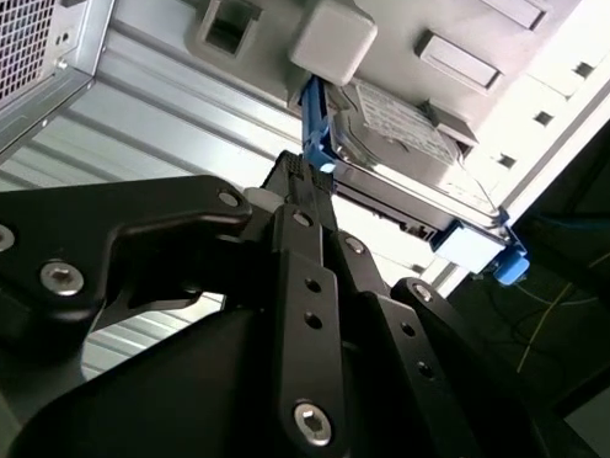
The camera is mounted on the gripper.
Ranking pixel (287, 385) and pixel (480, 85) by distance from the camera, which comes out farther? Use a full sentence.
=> Comparing pixel (287, 385) with pixel (480, 85), the object at greater depth is pixel (480, 85).
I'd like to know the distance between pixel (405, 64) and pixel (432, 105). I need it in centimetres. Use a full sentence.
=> The estimated distance from pixel (432, 105) to pixel (405, 64) is 3.6 centimetres.
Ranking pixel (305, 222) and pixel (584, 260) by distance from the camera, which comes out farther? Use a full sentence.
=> Of the two, pixel (305, 222) and pixel (584, 260), the farther is pixel (584, 260).
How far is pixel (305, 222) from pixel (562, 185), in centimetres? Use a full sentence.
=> The straight-line distance between pixel (305, 222) and pixel (562, 185) is 134.1 centimetres.
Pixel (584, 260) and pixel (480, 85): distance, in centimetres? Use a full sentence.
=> Pixel (480, 85) lies at a distance from pixel (584, 260) of about 131.1 centimetres.
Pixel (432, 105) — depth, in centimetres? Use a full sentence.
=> Looking through the camera, pixel (432, 105) is about 34.9 centimetres away.
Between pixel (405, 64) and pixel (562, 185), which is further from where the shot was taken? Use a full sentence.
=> Of pixel (562, 185) and pixel (405, 64), the one farther from the camera is pixel (562, 185).
